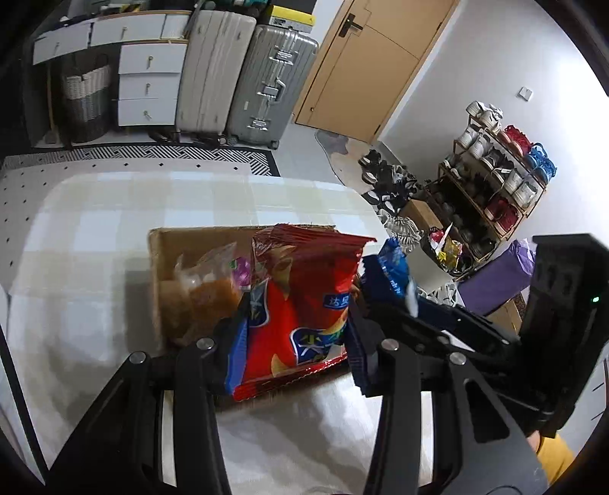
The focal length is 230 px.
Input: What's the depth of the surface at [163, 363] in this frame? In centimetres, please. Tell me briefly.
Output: Seen from the camera, the surface at [163, 363] lies at a depth of 6.8 centimetres.
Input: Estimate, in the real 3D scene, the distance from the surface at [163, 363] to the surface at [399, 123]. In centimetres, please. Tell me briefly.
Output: The distance from the surface at [163, 363] to the surface at [399, 123] is 321.3 centimetres.
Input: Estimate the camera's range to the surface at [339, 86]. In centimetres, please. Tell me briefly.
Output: The z-distance from the camera to the surface at [339, 86] is 202.3 centimetres.
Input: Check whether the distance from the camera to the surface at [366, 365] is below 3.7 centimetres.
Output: No
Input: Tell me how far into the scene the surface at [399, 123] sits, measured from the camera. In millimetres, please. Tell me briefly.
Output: The surface at [399, 123] lies at roughly 2553 millimetres from the camera.
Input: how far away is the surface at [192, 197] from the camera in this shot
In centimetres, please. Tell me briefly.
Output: The distance between the lens and the surface at [192, 197] is 44.2 centimetres.
